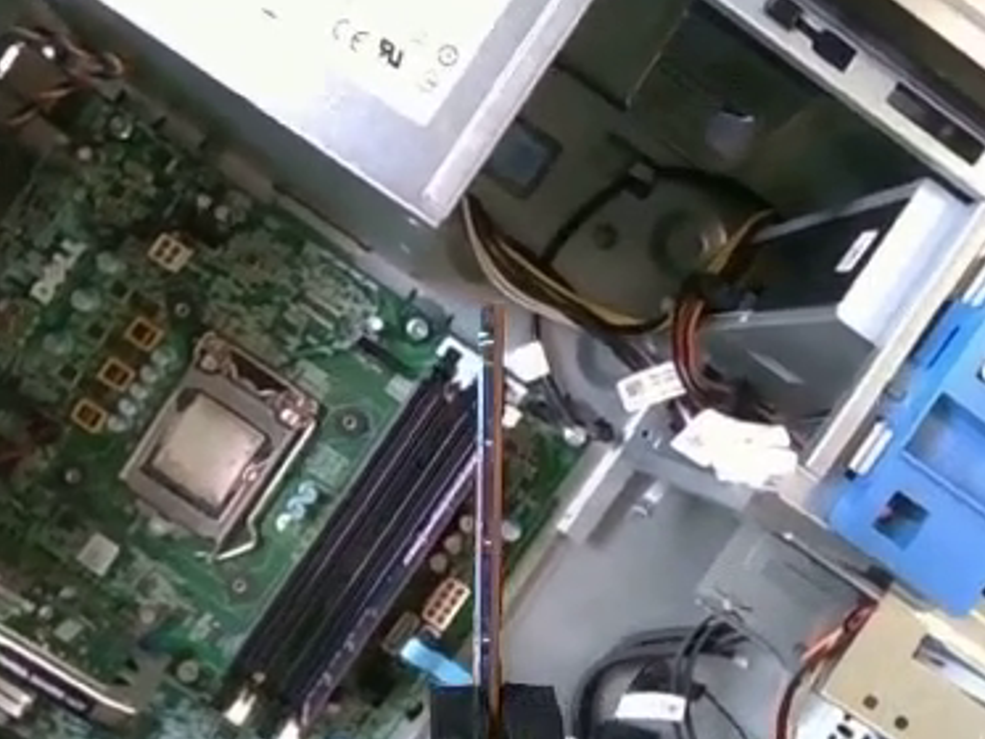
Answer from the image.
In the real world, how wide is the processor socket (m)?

approx. 0.050 m

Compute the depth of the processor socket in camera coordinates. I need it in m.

approx. 0.388 m

